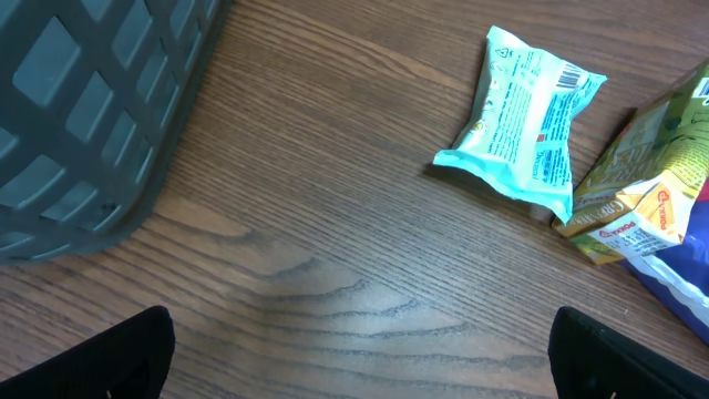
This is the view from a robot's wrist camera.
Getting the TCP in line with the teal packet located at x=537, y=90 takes 12 centimetres to the right and 3 centimetres up.
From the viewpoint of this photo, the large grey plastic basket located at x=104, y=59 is 12 centimetres away.
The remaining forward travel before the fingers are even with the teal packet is 17 centimetres.
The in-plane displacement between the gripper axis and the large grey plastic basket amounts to 8 centimetres to the left and 6 centimetres up.
